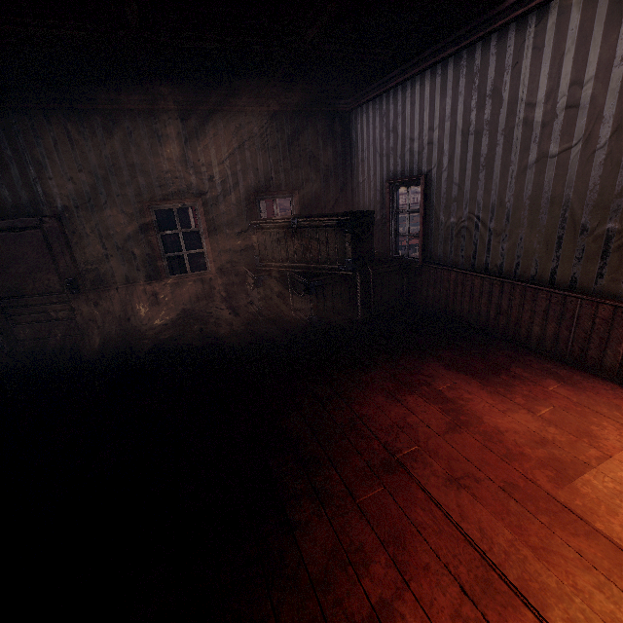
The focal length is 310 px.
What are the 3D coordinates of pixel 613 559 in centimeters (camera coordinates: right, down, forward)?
(175, 143, 180)

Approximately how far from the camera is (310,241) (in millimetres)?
5184

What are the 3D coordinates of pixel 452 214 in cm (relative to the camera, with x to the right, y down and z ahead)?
(218, -150, 483)

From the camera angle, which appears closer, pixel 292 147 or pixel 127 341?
pixel 127 341

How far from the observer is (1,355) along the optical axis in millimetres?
5406

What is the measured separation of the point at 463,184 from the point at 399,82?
85.4 inches

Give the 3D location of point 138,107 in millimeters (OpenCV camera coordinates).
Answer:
(-2914, -3440, 5254)

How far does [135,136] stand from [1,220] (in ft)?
8.04

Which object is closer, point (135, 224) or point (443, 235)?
point (443, 235)

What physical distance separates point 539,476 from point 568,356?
6.57ft

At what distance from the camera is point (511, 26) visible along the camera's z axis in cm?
353

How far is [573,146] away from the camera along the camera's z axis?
3.24 meters

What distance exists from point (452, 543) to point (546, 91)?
4392mm

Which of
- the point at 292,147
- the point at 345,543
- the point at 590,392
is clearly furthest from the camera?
the point at 292,147

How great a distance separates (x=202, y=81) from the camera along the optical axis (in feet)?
16.0

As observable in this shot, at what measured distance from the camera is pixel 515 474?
2373 millimetres

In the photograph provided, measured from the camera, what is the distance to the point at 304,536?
206 centimetres

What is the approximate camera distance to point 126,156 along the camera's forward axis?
5.45 m

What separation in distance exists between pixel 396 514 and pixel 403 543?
19 cm

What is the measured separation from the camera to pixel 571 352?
3633 mm

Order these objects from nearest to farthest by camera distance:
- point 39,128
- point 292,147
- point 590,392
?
1. point 590,392
2. point 39,128
3. point 292,147

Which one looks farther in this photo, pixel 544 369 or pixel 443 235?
pixel 443 235

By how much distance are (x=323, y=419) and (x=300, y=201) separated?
5.14 meters
